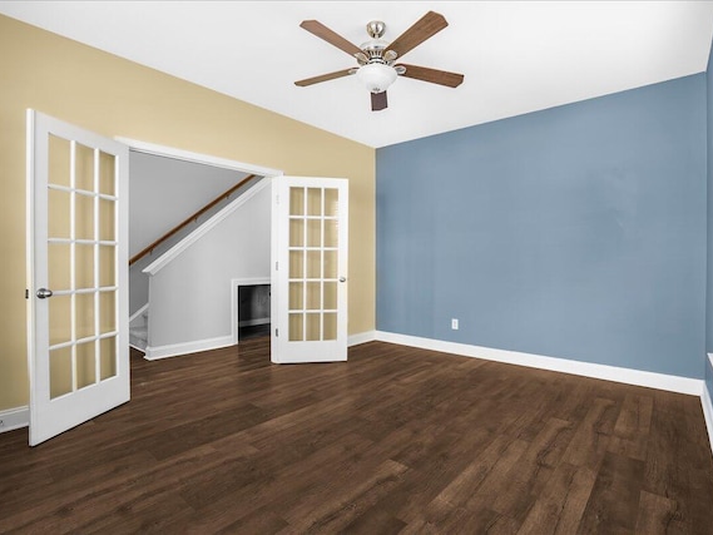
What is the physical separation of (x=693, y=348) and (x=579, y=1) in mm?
2748

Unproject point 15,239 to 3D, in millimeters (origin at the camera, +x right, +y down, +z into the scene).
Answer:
(-2211, -179, 2477)

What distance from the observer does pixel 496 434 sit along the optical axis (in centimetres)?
241

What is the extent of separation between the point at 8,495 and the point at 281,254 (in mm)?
2696

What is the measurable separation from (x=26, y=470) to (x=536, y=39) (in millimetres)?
4014

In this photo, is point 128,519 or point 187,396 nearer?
point 128,519

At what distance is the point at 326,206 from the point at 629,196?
290 centimetres

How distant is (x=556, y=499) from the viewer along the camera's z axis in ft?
5.79

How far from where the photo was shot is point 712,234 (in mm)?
2680

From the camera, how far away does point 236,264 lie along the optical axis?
16.4ft

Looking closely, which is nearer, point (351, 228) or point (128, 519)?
point (128, 519)

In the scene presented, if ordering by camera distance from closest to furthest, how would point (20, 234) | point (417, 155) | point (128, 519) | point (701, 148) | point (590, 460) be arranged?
point (128, 519)
point (590, 460)
point (20, 234)
point (701, 148)
point (417, 155)

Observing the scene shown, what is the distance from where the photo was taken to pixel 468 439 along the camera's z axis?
2343 mm

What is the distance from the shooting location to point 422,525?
5.18 ft

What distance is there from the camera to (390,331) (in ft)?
16.7

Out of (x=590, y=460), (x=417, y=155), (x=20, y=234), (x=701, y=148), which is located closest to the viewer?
(x=590, y=460)

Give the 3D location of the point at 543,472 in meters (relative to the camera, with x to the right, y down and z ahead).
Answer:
(0.96, 1.06, 1.98)

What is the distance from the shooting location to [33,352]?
7.27 ft

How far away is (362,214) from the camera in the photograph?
5078mm

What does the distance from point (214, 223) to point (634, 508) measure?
456cm

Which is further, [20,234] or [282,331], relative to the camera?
[282,331]

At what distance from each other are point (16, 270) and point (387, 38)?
291 cm

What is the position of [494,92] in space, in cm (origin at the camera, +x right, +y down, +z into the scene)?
(125, -159, 346)
